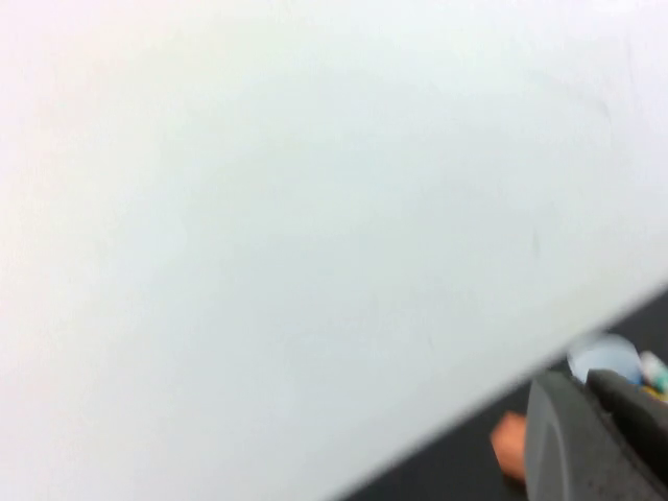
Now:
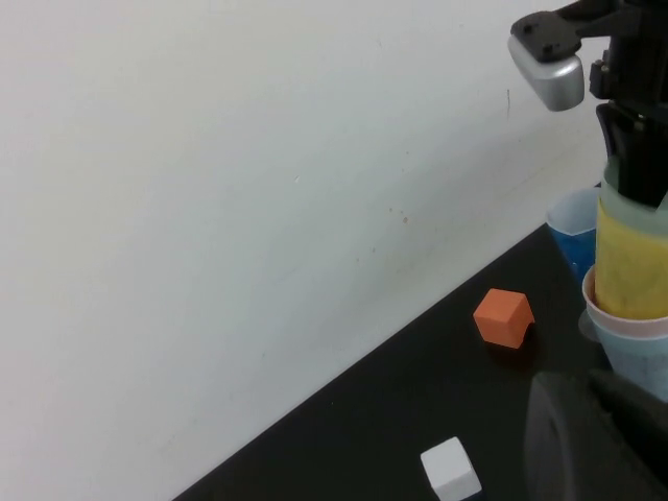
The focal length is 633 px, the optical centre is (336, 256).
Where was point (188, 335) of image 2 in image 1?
[212, 443]
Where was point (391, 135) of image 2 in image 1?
[423, 261]
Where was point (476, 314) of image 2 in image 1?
[494, 441]
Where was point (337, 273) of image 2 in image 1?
[360, 387]
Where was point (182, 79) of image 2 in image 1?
[236, 209]
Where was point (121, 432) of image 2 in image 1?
out of view
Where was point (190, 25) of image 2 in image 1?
[250, 162]
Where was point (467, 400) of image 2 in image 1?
out of view
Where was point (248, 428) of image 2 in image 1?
out of view
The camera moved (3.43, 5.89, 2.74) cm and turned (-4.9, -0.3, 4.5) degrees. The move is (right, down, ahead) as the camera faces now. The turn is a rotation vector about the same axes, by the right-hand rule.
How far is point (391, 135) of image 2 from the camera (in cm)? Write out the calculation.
Same point in image 1: (423, 261)
Lens distortion: small
Corrected for the turn = (423, 261) rotated by (4.9, 0.3, -4.5) degrees = (425, 200)
Parallax in y = 200 - 135 = 65 px
Pixels from centre = 200 - 256 = -56 px
Depth = (focal length × move down - pixels from centre × move ahead) / parallax = (633 × 5.89 - (-56) × 2.74) / 65 = (3728.37 - (-153.44)) / 65 = 3881.81 / 65 = 59.7 cm
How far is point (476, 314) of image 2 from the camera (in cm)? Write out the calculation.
Same point in image 1: (494, 441)
Lens distortion: small
Corrected for the turn = (494, 441) rotated by (4.9, 0.3, -4.5) degrees = (506, 371)
Parallax in y = 371 - 314 = 57 px
Pixels from centre = 371 - 256 = 115 px
Depth = (focal length × move down - pixels from centre × move ahead) / parallax = (633 × 5.89 - 115 × 2.74) / 57 = (3728.37 - 315.1) / 57 = 3413.27 / 57 = 59.9 cm
